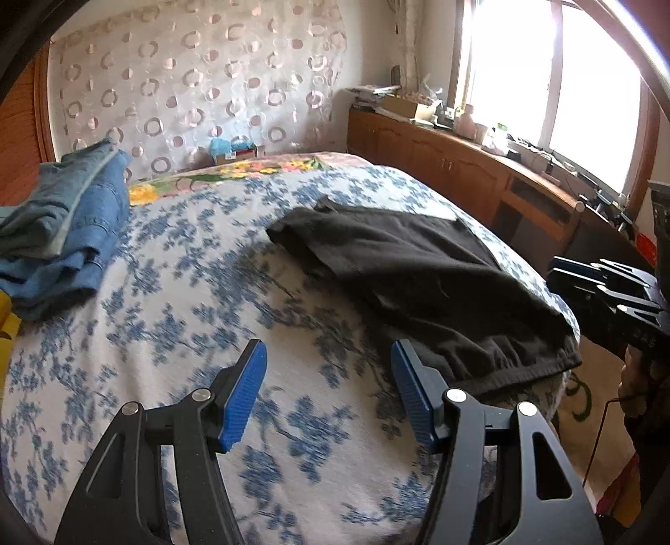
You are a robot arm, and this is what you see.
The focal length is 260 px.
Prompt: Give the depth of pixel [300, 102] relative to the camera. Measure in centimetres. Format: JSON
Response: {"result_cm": 157.7}

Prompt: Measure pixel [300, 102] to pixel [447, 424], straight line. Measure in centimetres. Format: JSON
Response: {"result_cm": 206.9}

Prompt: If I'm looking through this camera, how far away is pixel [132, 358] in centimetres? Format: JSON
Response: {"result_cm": 14.9}

